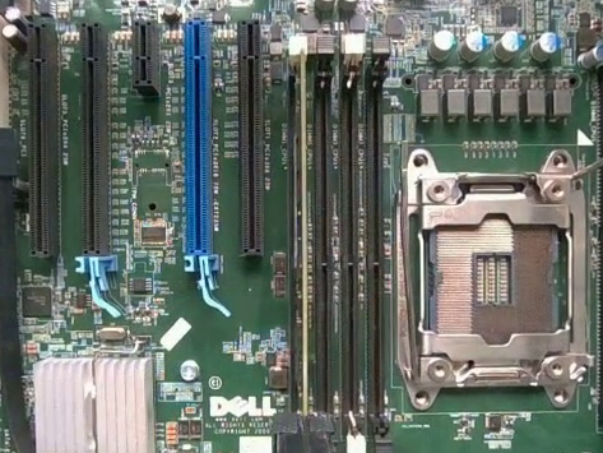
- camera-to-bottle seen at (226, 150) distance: bottle not found
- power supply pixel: no power supply in this image
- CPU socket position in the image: (490, 278)
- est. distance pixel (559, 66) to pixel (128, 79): 0.17 m
